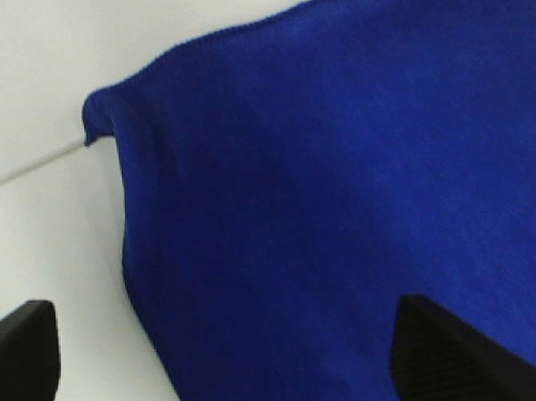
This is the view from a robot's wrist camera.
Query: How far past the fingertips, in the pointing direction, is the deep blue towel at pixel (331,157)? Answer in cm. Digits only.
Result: 13.6
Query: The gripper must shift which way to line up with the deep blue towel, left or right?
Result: right
